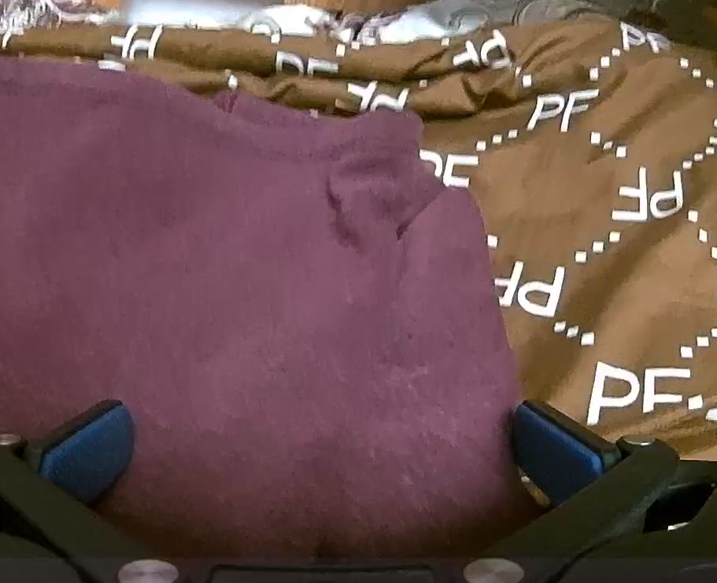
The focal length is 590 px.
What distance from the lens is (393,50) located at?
11.25 inches

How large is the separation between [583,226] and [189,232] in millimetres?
160

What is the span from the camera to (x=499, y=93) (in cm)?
27.7

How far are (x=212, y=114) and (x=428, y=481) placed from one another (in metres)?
0.20

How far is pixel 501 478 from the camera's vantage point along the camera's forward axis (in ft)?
0.47

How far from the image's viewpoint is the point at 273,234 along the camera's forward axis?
225 mm

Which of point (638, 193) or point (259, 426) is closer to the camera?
point (259, 426)

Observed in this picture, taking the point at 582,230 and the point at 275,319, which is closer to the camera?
the point at 275,319

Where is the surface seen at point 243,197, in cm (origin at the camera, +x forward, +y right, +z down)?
(23.6, -4.7, -3.8)

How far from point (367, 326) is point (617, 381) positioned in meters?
0.08

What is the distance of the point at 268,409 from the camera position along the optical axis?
0.545 feet

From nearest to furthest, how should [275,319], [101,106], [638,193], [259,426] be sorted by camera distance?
1. [259,426]
2. [275,319]
3. [638,193]
4. [101,106]

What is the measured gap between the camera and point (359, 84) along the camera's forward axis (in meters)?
0.28

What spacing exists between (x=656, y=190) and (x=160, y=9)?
435mm

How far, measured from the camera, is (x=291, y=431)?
160mm

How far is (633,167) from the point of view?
0.23m

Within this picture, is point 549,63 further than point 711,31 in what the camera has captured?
No

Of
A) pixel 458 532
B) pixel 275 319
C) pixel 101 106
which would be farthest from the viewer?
pixel 101 106

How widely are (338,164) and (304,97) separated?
0.06 meters

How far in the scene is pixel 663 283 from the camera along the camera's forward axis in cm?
19.5

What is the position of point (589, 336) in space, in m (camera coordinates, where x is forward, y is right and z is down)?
(0.185, 0.077, 0.015)

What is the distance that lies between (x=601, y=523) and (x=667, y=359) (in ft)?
0.41

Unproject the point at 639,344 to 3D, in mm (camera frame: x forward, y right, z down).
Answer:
(180, 94, 18)
